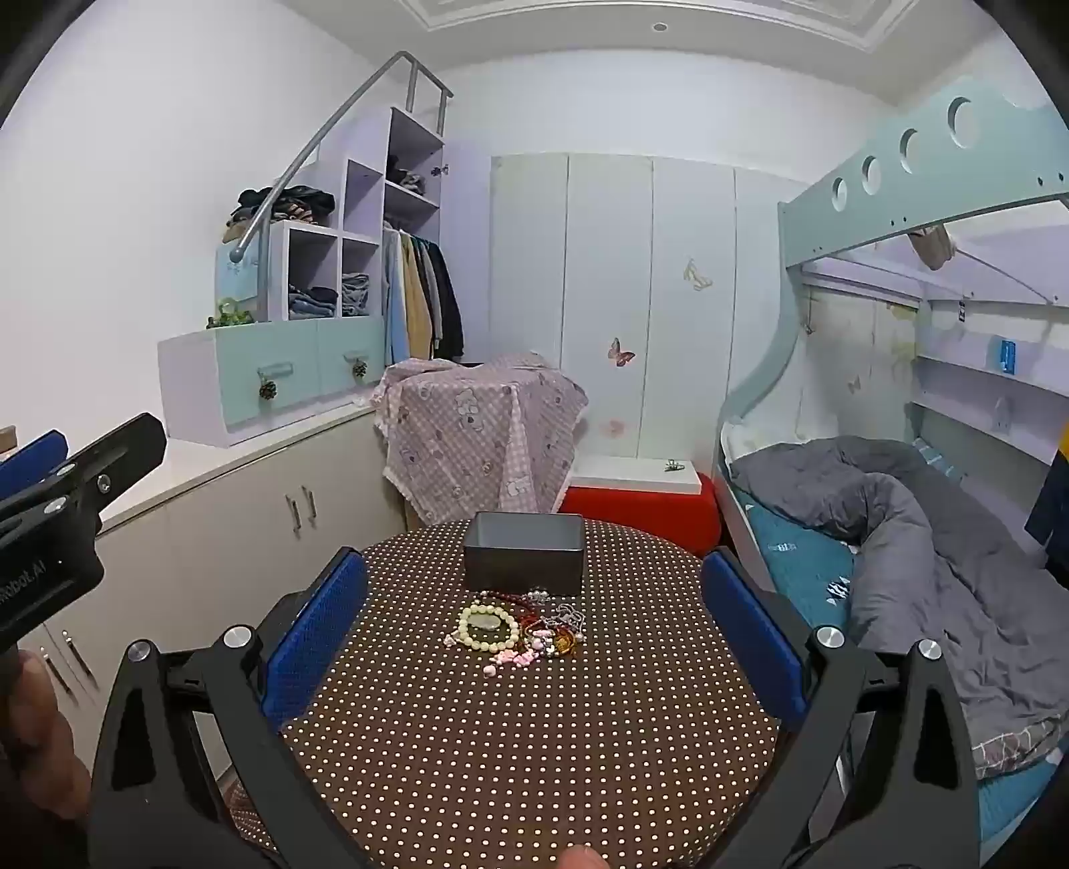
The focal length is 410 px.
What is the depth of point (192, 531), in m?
0.60
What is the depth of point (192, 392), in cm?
79.7
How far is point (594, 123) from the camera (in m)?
1.52
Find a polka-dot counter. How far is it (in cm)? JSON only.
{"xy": [535, 736], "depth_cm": 27.5}
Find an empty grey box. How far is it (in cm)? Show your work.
Position in the image: (525, 552)
Edge pixels: (463, 552), (585, 556)
Size in pixels = √((585 − 463)² + (556 − 552)²) = 122 px
Actual size ≈ 14.0 cm
Depth = focal length × actual size / size in pixels = 410 × 14.0 / 122 = 47.0 cm
